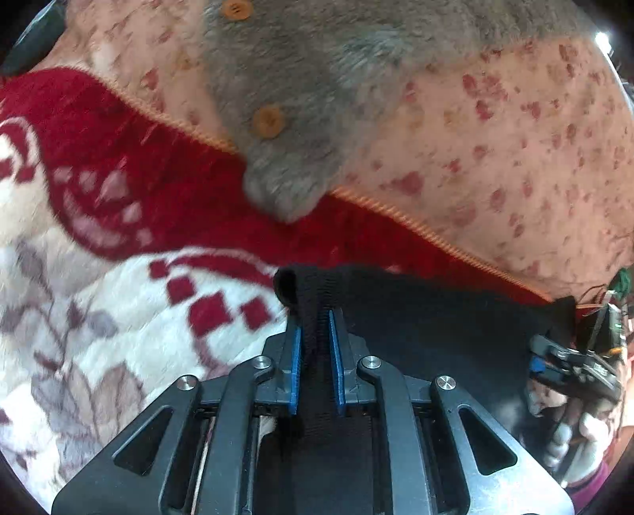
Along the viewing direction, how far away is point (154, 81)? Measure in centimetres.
Approximately 15 centimetres.
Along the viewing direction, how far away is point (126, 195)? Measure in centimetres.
Approximately 15 centimetres.
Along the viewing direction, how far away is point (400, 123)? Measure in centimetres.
Approximately 19 centimetres.
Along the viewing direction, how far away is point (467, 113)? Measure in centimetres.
Approximately 18 centimetres.
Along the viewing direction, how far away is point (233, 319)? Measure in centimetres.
Approximately 15 centimetres.
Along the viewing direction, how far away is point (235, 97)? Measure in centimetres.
Approximately 16 centimetres.
